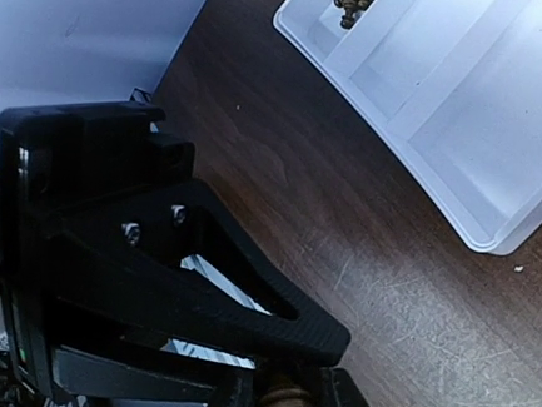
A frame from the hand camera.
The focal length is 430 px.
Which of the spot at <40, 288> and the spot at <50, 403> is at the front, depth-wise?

The spot at <40, 288>

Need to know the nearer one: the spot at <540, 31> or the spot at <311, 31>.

The spot at <540, 31>

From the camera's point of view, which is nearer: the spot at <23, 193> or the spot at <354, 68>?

The spot at <23, 193>

